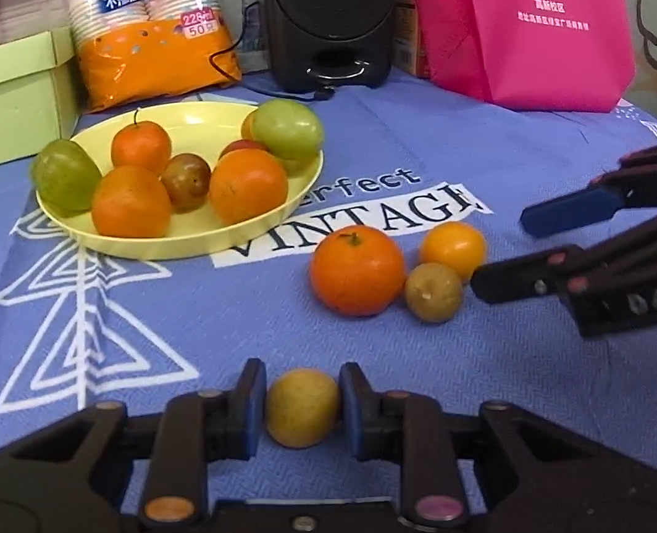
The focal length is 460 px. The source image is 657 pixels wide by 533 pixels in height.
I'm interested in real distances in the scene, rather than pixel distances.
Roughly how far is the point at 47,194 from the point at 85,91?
225mm

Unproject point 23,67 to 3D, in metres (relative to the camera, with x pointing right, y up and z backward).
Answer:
(-0.226, 0.150, -0.266)

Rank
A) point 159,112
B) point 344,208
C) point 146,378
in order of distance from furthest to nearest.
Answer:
point 159,112 > point 344,208 > point 146,378

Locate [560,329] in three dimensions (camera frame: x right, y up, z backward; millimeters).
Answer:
(114, -31, -205)

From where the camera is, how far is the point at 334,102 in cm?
40.8

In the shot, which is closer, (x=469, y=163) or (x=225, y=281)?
(x=225, y=281)

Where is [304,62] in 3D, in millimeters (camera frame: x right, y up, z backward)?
(-21, 195, -414)

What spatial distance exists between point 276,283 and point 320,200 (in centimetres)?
8.2

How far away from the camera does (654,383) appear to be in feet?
0.587

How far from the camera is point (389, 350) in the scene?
193mm

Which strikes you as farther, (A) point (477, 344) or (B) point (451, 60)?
(B) point (451, 60)

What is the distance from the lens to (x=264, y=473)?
144mm

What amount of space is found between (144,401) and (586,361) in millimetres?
192

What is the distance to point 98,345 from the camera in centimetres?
17.8

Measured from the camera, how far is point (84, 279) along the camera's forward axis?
20.8 cm

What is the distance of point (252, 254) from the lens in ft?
0.771

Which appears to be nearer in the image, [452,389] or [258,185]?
[452,389]

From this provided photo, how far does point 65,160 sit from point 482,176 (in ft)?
0.911

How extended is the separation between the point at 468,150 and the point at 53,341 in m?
0.312

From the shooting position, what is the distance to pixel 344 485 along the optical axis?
0.142 m

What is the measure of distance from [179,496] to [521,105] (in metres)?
0.477

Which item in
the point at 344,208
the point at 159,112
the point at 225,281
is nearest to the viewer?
the point at 225,281

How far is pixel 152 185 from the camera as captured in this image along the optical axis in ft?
0.740
